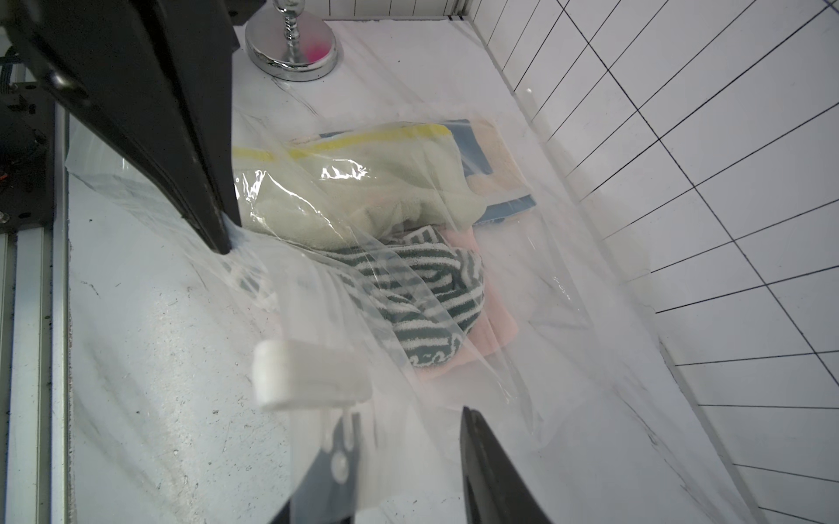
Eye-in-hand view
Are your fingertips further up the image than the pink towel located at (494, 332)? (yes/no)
No.

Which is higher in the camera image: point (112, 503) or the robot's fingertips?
The robot's fingertips.

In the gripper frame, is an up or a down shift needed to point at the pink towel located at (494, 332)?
Down.

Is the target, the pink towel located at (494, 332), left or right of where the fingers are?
Right.

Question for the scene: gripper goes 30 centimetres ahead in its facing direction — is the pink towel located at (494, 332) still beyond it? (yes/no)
No.

